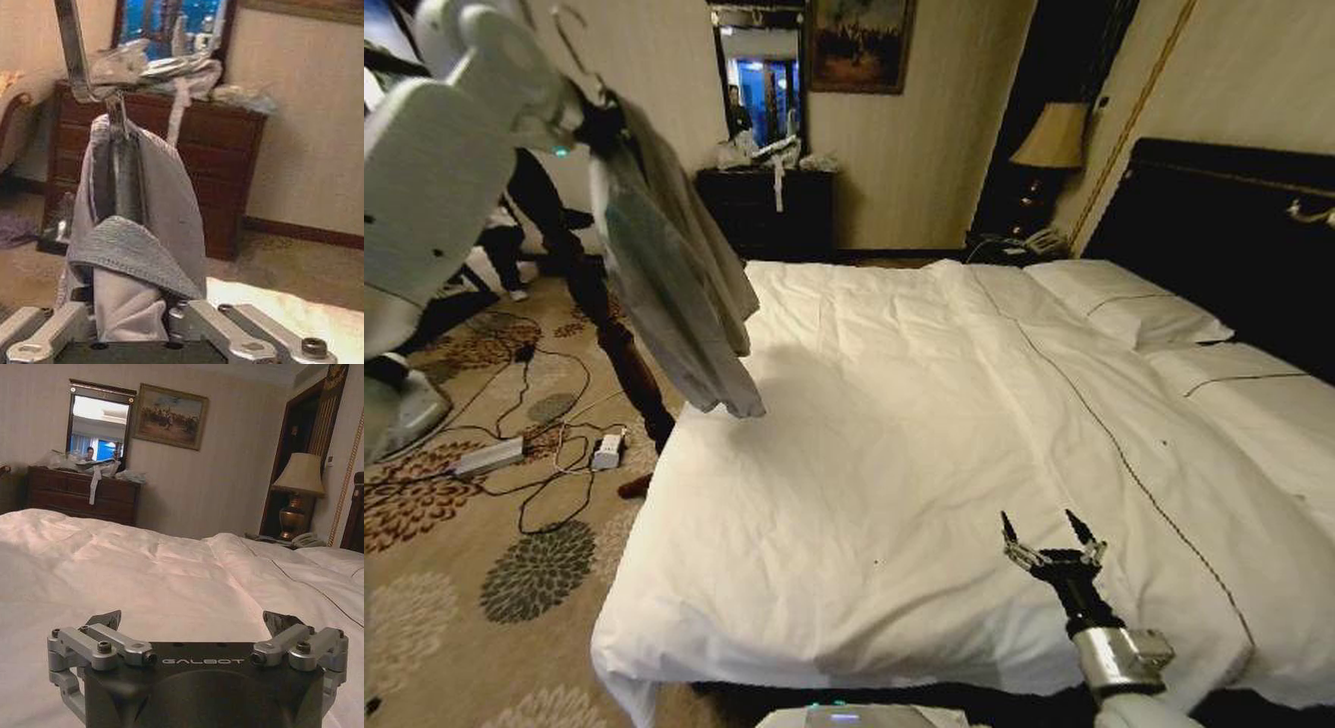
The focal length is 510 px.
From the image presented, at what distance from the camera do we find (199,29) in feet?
10.40

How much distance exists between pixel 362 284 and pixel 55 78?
2166 millimetres

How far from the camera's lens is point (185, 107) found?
2844mm

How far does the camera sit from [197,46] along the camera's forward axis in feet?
10.50

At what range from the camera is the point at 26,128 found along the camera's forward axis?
298.8cm

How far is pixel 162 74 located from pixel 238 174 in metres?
0.70

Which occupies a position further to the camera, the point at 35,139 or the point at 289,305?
the point at 35,139

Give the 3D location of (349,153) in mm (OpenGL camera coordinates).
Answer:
(1051, 181, -3487)

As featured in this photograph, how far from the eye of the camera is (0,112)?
8.496 feet

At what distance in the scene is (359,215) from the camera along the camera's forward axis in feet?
11.89

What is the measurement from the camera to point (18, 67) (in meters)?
3.27

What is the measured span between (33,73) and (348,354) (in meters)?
2.24

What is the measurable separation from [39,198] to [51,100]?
69.3 centimetres

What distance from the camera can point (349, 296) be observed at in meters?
3.04

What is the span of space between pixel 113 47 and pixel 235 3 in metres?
0.78

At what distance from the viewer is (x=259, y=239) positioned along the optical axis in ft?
11.64

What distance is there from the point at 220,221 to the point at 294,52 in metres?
1.14

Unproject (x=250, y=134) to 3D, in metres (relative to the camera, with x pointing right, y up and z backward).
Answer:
(0.362, 0.261, -2.902)

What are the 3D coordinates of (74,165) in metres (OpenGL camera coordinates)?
(-0.625, 0.095, -2.926)
